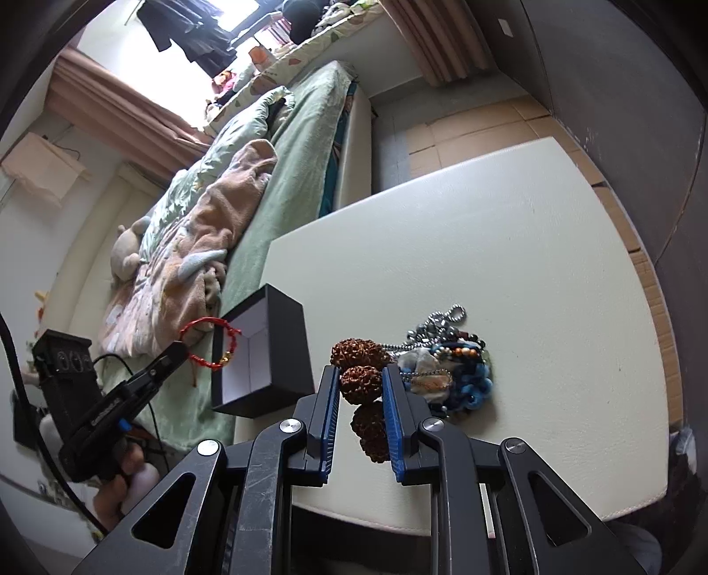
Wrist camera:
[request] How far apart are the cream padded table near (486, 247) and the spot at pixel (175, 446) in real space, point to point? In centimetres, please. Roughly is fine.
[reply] About 57 cm apart.
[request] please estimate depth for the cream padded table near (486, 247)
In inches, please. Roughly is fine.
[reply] The depth is 9 in.
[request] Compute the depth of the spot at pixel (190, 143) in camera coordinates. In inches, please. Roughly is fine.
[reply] Maybe 58 in.
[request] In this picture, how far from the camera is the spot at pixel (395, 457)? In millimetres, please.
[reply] Estimated at 70 mm.
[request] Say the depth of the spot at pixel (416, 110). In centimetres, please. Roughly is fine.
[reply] Close to 118 cm.
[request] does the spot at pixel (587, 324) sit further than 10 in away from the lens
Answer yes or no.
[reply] no
